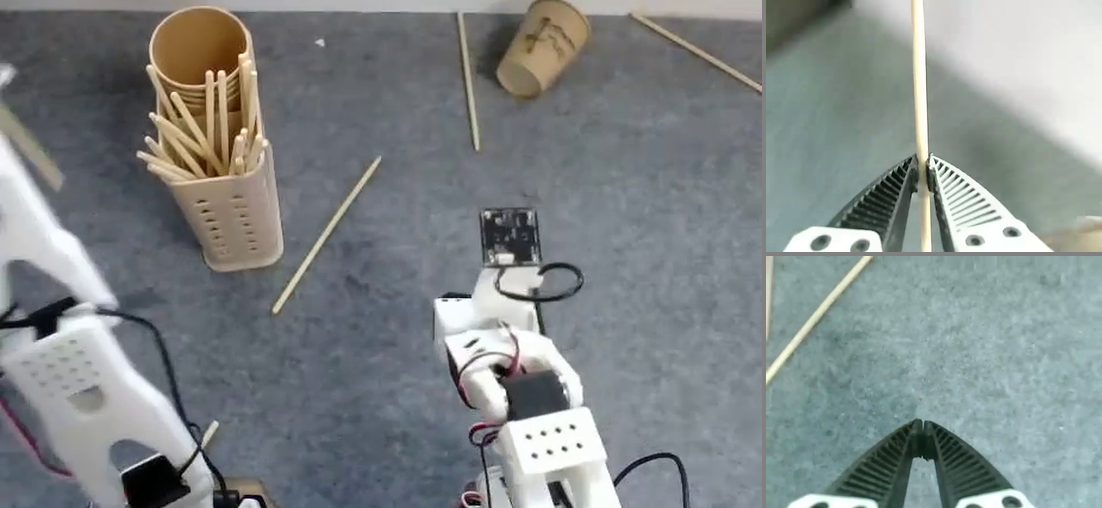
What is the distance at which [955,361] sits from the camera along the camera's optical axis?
188 millimetres

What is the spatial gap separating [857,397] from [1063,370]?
0.16 metres

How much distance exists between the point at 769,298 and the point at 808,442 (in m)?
0.13

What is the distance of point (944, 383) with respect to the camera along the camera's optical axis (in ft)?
0.60

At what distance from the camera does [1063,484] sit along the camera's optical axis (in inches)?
6.42

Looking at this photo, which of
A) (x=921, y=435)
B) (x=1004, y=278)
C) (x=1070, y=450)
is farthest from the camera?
(x=1004, y=278)

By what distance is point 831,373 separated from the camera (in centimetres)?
19.2

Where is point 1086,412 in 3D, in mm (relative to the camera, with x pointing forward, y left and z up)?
(174, -107, -22)

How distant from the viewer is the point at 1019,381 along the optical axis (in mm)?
182

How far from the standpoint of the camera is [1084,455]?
167 millimetres

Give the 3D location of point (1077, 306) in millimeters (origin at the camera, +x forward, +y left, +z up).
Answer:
(194, -112, 62)

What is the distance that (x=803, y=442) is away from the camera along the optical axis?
0.18m

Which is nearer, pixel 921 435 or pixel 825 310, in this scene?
pixel 921 435

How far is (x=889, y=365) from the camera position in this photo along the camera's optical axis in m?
0.19

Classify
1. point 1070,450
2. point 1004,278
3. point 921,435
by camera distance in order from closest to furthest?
point 921,435, point 1070,450, point 1004,278

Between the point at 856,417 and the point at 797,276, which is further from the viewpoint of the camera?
the point at 797,276

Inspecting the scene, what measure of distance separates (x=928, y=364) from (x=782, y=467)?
0.13 meters

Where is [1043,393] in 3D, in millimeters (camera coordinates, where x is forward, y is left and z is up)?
(179, -78, -8)

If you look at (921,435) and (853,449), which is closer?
(921,435)

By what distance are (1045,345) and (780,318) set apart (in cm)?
22.4

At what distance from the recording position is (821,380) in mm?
191

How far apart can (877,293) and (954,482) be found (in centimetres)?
17.7

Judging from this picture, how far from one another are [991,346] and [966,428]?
0.223 feet
